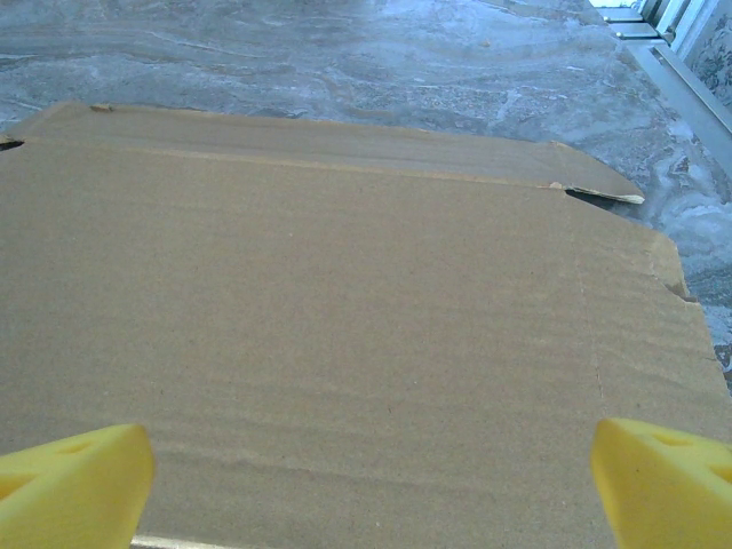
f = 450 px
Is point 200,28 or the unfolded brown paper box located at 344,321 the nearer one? The unfolded brown paper box located at 344,321.
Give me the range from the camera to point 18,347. 6.7 in.
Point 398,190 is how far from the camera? 8.9 in.
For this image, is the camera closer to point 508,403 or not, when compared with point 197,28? Yes.
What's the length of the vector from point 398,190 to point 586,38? 8.7 in.
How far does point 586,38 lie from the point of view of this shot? 12.9 in.
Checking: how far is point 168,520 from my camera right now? 5.3 in.
